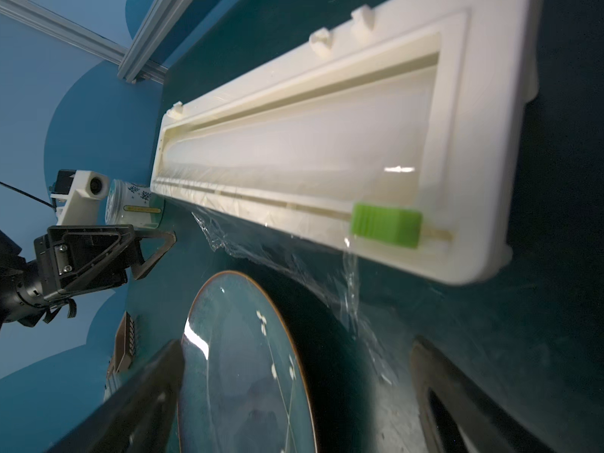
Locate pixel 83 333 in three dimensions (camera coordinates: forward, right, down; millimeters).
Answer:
(625, -557, 253)

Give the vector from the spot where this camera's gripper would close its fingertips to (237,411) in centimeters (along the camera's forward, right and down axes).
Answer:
(15.1, -5.9, 11.9)

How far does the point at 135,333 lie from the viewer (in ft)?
1.78

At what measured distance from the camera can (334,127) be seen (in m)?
0.12

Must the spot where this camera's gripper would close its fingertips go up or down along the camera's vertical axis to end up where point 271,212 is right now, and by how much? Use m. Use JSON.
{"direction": "up", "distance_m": 0.055}

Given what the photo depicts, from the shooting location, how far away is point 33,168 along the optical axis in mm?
537

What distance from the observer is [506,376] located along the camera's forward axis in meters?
0.12

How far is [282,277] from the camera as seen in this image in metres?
0.24

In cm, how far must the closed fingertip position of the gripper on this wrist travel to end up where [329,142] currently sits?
9.0

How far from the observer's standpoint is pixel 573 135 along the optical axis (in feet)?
0.38

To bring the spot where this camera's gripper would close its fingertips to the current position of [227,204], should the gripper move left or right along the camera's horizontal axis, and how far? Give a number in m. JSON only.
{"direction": "left", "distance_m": 0.045}

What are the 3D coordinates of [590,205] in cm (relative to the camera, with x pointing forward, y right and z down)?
(11.0, 11.8, -0.8)

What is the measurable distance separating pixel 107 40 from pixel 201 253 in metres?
0.59

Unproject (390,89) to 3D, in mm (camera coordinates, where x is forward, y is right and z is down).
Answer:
(102, 35, -51)

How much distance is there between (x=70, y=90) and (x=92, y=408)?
2.488ft

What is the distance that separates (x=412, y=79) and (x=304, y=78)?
0.05m

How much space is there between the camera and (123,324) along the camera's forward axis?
1.828ft

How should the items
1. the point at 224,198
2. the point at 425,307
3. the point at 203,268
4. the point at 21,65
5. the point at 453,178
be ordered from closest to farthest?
the point at 453,178 < the point at 425,307 < the point at 224,198 < the point at 203,268 < the point at 21,65

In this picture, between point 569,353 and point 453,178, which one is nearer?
point 453,178

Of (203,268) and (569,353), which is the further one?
(203,268)

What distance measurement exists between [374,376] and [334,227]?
0.11m

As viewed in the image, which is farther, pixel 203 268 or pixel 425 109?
pixel 203 268

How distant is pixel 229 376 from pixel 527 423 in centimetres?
23.2

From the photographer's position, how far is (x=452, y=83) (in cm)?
7.9

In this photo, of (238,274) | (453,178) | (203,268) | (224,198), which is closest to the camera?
(453,178)

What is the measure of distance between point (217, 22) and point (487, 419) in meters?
0.56

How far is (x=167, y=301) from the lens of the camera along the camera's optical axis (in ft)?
1.42
